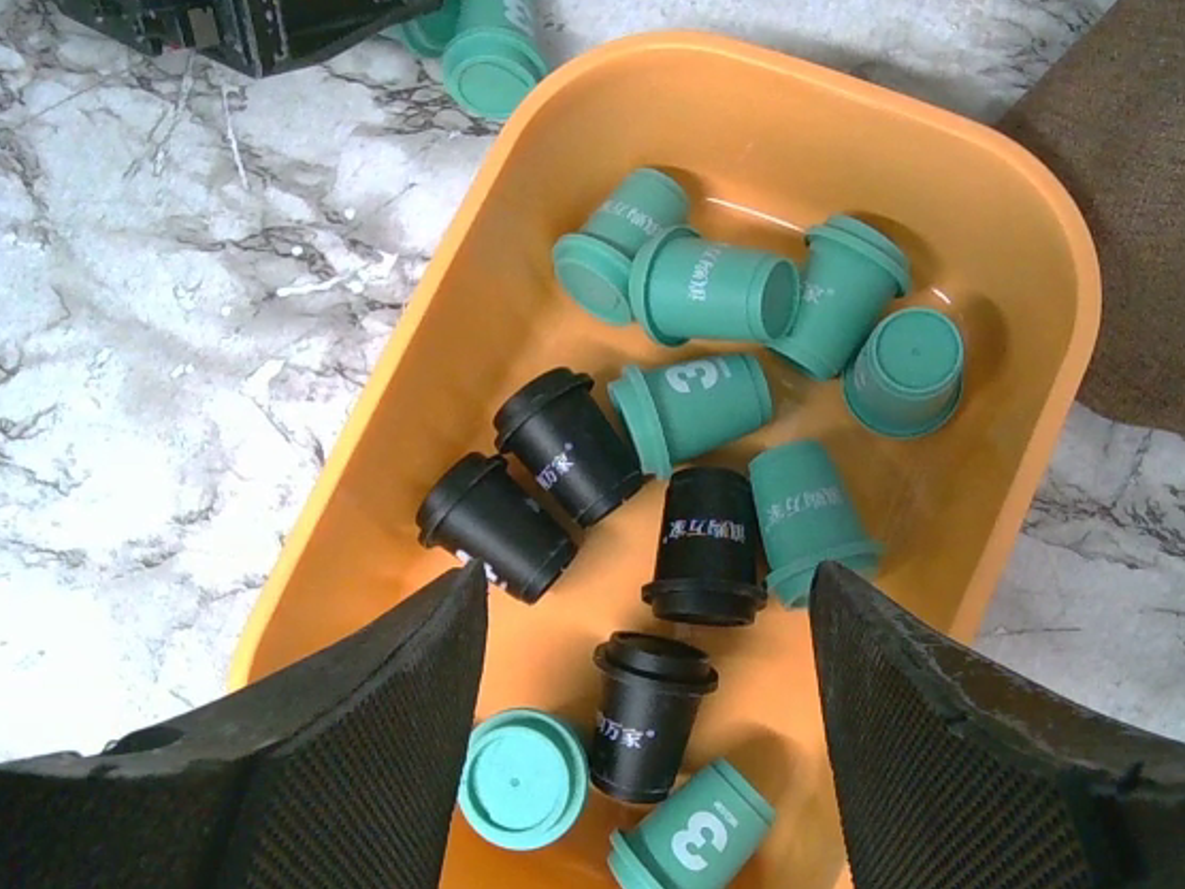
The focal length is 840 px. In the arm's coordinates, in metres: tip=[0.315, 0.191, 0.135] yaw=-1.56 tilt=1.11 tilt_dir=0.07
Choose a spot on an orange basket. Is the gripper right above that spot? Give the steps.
Orange basket: pixel (776, 141)
Where the gripper would land: (686, 623)
Gap right in the image ≈ 0.030 m
Gap up in the image ≈ 0.139 m
Image right, in the arm's axes = (cos(yaw), sin(yaw)) = (cos(-1.56), sin(-1.56)) = (0.011, -1.000)
Image up, in the arm's axes = (-sin(yaw), cos(yaw)) = (1.000, 0.011)
Move = gap right × image right + gap up × image up = 0.030 × (0.011, -1.000) + 0.139 × (1.000, 0.011) = (0.139, -0.028) m
Goal = tip + move = (0.315, 0.191) + (0.139, -0.028) = (0.454, 0.163) m
Distance to move = √(0.139² + (-0.028)²) = 0.142 m
Lined up (within 0.02 m)? 0.142 ≥ 0.02, so no
